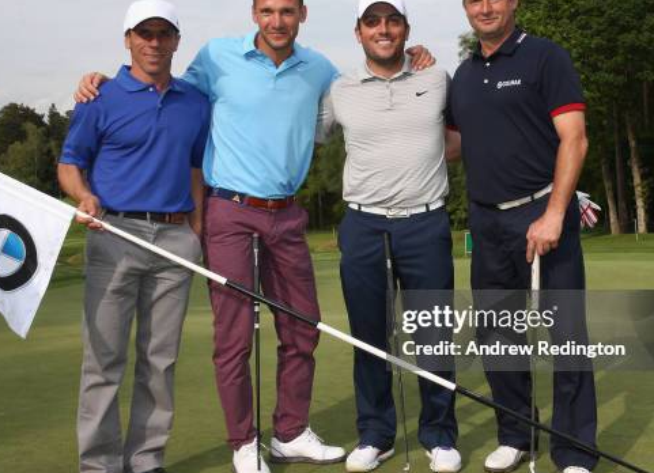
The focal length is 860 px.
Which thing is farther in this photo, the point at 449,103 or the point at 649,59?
the point at 649,59

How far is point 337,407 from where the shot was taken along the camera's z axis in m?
5.58

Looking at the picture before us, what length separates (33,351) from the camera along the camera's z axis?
23.6ft

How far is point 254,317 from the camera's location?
4.43 m

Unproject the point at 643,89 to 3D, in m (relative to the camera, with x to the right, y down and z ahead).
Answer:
(13.02, -6.07, 35.67)

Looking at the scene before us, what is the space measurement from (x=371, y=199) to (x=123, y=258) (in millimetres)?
1298

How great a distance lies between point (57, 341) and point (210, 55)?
413 cm

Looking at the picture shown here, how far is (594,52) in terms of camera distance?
32.4m

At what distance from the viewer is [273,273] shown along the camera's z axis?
4.68 metres

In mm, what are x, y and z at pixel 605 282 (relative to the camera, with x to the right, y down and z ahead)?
(3852, 629, 12006)

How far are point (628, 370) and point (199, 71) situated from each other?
3.94 m

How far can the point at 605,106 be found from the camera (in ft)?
114

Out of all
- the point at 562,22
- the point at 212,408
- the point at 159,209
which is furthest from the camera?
the point at 562,22

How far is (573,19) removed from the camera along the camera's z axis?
32.3 m

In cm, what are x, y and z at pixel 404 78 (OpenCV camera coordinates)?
(40, -82, 449)

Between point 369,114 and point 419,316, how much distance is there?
1.08 m

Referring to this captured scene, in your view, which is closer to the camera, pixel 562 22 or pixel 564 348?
pixel 564 348

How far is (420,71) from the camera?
4.51 metres

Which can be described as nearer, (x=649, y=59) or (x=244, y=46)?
(x=244, y=46)

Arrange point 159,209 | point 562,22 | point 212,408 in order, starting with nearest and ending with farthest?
point 159,209 → point 212,408 → point 562,22

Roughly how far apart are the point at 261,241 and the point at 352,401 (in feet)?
5.51

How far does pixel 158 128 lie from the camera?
4.12 meters

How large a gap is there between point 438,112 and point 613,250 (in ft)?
55.8
